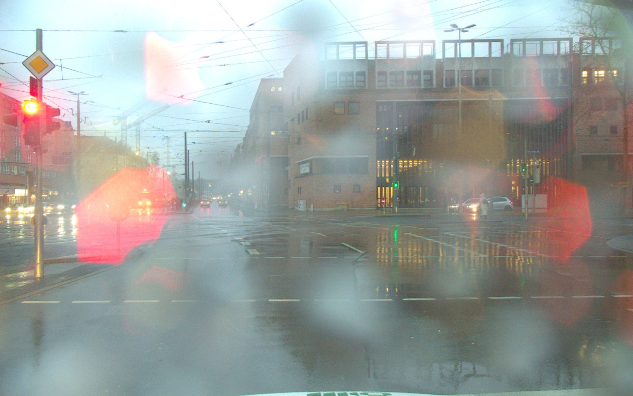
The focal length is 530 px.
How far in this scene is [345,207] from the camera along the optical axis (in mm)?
65232

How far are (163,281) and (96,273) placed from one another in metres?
1.97

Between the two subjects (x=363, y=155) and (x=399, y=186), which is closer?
(x=399, y=186)

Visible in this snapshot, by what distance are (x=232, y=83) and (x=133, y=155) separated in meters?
10.6

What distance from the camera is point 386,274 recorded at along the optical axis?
10992mm

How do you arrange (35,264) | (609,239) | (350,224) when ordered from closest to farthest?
(35,264), (609,239), (350,224)

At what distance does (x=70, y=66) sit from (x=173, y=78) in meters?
1.95

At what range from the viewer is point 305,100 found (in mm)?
72051

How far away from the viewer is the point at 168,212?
56.5 meters

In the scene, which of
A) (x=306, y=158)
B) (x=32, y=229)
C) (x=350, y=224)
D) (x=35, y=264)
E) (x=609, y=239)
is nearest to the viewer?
(x=35, y=264)

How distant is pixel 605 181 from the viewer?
65.4 metres

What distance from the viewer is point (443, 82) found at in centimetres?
6634

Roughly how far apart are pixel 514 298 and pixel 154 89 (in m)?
8.01

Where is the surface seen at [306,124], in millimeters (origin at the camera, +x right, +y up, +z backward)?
(-2010, 9018, -71397)

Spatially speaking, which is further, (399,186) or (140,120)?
(399,186)

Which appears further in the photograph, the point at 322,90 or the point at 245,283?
the point at 322,90

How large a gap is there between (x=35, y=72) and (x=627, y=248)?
57.0 ft

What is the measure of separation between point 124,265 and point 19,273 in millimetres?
2235

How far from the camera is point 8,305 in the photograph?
288 inches

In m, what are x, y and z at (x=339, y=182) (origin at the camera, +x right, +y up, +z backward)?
(2.25, 1.40, -66.81)

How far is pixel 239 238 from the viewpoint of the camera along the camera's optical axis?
67.9 ft

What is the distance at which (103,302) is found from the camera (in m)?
7.61

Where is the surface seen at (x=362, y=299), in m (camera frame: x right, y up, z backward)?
(0.60, -1.49, -7.97)
